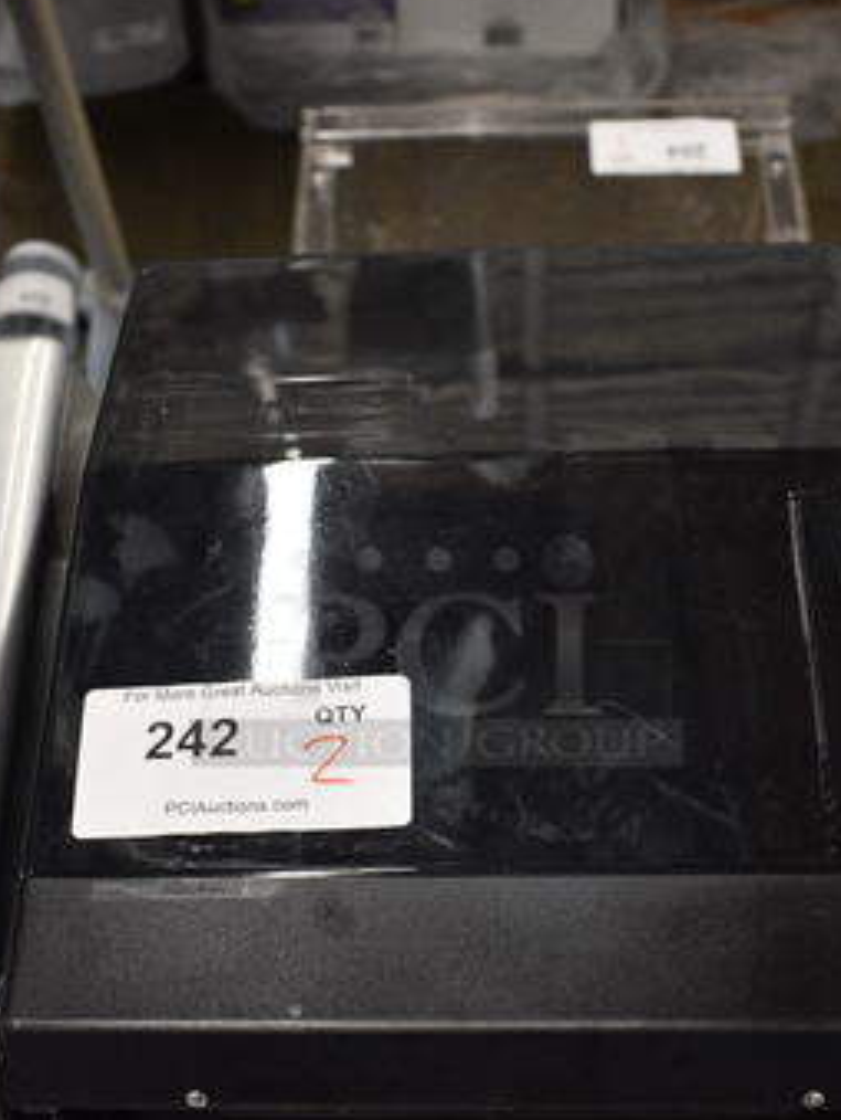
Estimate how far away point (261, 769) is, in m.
0.459
